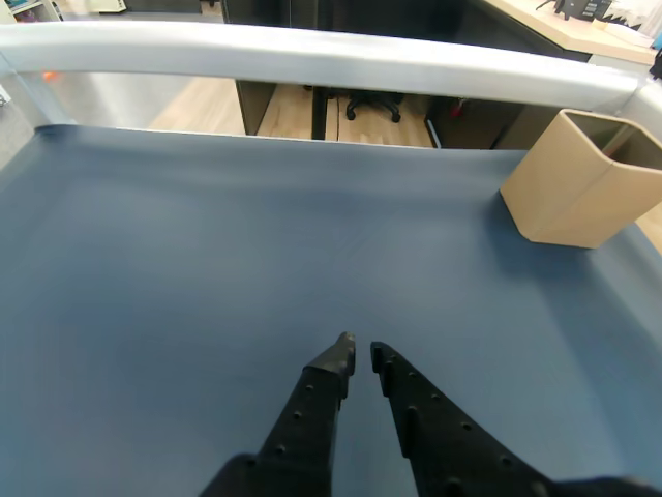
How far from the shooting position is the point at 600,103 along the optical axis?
24.0cm

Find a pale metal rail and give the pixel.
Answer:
(310,58)

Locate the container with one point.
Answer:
(570, 185)

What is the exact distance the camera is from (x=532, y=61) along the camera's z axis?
9.15 inches
